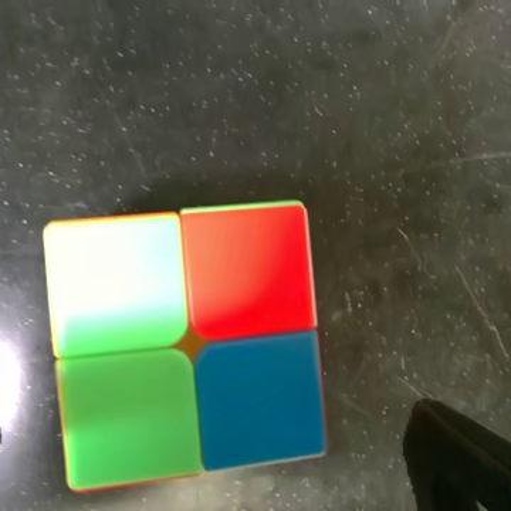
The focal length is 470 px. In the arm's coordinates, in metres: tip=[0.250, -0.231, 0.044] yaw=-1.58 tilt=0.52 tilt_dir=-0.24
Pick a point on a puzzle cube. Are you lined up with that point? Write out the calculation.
Puzzle cube: at (183, 345)
Going straight down, the gripper lands at: (203, 402)
Gap right in the image ~ -0.006 m
Gap up in the image ~ 0.015 m
Image right, in the arm's axes = (cos(yaw), sin(yaw)) = (cos(-1.58), sin(-1.58)) = (-0.009, -1.000)
Image up, in the arm's axes = (-sin(yaw), cos(yaw)) = (1.000, -0.009)
Move = gap right * image right + gap up * image up = -0.006 * (-0.009, -1.000) + 0.015 * (1.000, -0.009) = (0.015, 0.006) m
Goal = tip + move = (0.250, -0.231) + (0.015, 0.006) = (0.265, -0.225) m
Distance to move = sqrt(0.015**2 + 0.006**2) = 0.016 m
Lined up (within 0.02 m)? 0.016 < 0.02, so yes
